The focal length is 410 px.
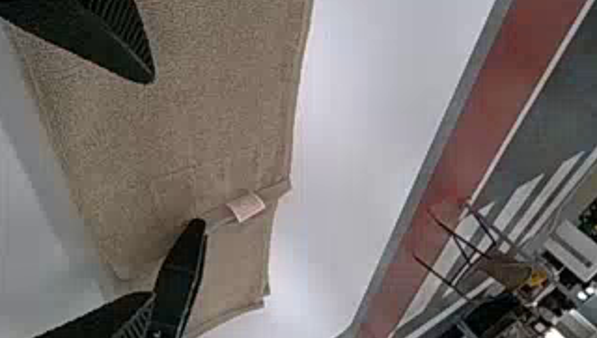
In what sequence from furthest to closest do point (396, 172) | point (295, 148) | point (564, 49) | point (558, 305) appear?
1. point (558, 305)
2. point (564, 49)
3. point (396, 172)
4. point (295, 148)

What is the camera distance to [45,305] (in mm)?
339

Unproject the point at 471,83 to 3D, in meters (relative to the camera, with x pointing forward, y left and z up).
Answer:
(2.208, -0.954, 0.473)

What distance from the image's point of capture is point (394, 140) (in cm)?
49.3

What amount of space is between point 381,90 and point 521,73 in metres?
2.515

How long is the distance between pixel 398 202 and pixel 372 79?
269mm

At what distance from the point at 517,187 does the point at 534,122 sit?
3.978 feet

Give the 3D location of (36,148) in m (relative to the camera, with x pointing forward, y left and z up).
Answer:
(0.260, 0.165, 0.013)

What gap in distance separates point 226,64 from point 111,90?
0.078 m

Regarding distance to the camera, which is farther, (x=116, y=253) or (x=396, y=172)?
(x=396, y=172)

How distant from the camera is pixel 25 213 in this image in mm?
282

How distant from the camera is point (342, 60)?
362 millimetres

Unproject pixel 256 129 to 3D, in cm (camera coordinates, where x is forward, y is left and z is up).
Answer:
(34.2, 3.5, 3.2)

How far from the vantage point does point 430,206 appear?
305.9 centimetres

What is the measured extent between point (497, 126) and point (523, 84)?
33.4cm

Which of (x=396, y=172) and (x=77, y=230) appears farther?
(x=396, y=172)

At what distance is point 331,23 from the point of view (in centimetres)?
32.9

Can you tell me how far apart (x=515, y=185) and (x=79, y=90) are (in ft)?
15.064

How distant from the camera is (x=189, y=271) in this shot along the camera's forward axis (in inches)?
12.74

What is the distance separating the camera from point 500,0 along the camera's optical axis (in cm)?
188.4

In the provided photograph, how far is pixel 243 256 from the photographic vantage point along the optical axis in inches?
17.54

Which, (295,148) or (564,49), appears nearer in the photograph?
(295,148)

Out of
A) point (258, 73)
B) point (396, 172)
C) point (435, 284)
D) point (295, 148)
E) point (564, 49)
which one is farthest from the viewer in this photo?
point (435, 284)
